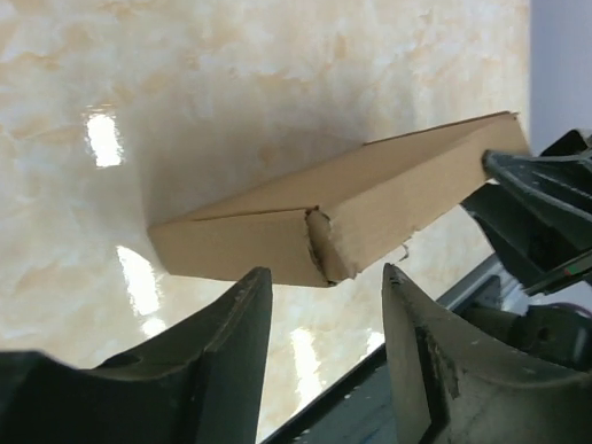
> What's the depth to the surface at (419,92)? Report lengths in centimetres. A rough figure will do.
about 43 cm
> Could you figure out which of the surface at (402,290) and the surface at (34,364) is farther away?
the surface at (402,290)
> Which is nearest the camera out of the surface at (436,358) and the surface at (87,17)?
the surface at (436,358)
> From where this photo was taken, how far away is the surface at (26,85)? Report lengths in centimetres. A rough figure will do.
about 21 cm
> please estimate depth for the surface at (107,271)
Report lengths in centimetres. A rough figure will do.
about 24 cm
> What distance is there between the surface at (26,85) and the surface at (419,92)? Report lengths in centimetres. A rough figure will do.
about 34 cm
